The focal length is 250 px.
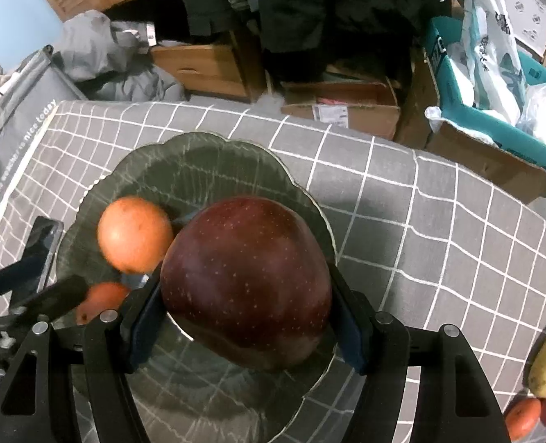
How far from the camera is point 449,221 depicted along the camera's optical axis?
0.155 metres

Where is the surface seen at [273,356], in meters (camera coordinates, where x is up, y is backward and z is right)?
(-0.048, -0.081, 0.001)

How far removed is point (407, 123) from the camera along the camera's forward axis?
430 mm

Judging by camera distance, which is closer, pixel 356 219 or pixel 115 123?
pixel 356 219

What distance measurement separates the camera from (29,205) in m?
0.258

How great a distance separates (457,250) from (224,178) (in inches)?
7.65

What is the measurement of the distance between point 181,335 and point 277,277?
145mm

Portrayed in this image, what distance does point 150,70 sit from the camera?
0.633 meters

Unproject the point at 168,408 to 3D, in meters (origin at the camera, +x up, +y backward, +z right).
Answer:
(-0.162, -0.157, -0.082)

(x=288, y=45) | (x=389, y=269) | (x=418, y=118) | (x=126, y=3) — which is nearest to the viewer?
(x=389, y=269)

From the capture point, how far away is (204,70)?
2.055ft

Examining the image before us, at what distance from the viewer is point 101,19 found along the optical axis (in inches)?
15.81

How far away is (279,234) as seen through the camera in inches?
3.37

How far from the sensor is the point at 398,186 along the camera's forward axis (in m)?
0.173

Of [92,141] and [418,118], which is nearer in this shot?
[92,141]

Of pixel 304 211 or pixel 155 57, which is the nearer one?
pixel 304 211

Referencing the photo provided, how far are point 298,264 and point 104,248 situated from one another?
162 millimetres

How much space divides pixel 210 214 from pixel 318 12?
38.6 cm

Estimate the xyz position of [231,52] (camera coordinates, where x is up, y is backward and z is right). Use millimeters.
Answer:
(429, -533, -97)

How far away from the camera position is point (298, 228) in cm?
9.4

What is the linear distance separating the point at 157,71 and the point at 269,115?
687mm

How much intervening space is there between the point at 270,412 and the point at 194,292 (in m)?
0.124

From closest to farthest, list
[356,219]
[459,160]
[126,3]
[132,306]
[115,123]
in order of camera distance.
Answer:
1. [132,306]
2. [356,219]
3. [115,123]
4. [459,160]
5. [126,3]
